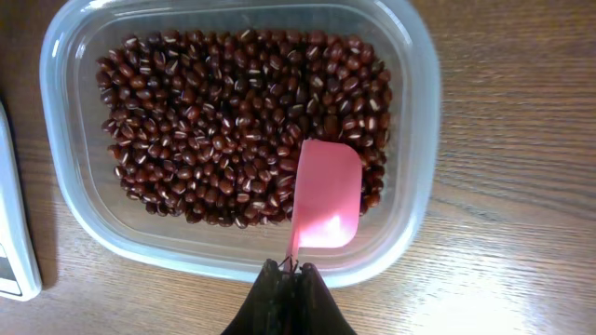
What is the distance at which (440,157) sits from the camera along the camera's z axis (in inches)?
6.59

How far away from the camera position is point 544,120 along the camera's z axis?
15.2 centimetres

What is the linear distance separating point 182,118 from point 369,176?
0.096 meters

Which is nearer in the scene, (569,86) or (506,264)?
(569,86)

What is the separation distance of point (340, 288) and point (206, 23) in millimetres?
173

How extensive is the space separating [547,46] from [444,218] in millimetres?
99

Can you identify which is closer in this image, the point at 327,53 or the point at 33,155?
the point at 327,53

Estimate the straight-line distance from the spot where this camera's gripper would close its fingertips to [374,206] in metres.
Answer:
0.070

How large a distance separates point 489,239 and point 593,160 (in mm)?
63

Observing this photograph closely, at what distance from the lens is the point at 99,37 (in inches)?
5.14

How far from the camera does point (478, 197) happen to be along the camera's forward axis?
0.549 ft

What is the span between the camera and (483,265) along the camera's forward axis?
0.175 meters

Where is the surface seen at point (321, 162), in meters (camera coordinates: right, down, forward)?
(0.010, -0.002, 0.119)

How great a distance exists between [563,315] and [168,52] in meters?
0.255

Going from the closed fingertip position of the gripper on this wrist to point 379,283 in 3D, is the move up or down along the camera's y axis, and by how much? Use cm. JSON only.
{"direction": "down", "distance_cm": 3.9}

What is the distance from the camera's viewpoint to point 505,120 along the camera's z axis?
0.156m

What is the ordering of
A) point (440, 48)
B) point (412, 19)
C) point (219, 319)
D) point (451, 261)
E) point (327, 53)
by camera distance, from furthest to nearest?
1. point (219, 319)
2. point (451, 261)
3. point (440, 48)
4. point (327, 53)
5. point (412, 19)

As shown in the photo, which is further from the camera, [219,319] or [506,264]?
[219,319]

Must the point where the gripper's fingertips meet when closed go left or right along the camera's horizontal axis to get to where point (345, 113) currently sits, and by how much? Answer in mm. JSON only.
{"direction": "right", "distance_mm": 23}

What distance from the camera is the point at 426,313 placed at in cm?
18.9

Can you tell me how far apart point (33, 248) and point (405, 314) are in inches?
12.12

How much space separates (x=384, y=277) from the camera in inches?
7.52

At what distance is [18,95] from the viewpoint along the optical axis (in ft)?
0.749

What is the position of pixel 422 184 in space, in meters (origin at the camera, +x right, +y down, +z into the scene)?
(0.044, 0.006, 0.105)

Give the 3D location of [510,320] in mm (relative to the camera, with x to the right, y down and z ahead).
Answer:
(128, 91, 178)

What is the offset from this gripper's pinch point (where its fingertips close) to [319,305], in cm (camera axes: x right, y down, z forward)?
(0.5, -0.5, -3.0)

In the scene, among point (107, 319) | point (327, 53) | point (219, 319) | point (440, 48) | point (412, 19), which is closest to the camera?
point (412, 19)
